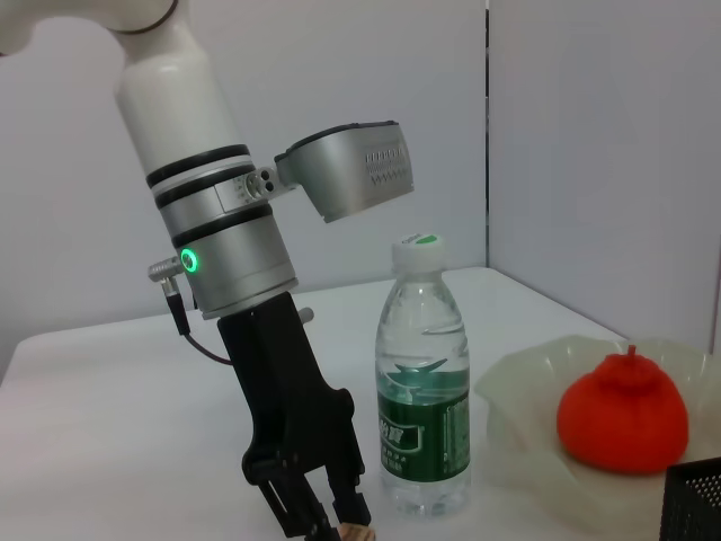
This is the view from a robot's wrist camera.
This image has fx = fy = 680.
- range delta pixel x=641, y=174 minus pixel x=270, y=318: 294 mm
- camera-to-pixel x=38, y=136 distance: 756 mm
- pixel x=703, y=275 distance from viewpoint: 583 mm
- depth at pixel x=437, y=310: 409 mm
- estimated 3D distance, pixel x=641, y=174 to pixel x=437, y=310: 332 mm
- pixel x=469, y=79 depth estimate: 876 mm
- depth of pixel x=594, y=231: 719 mm
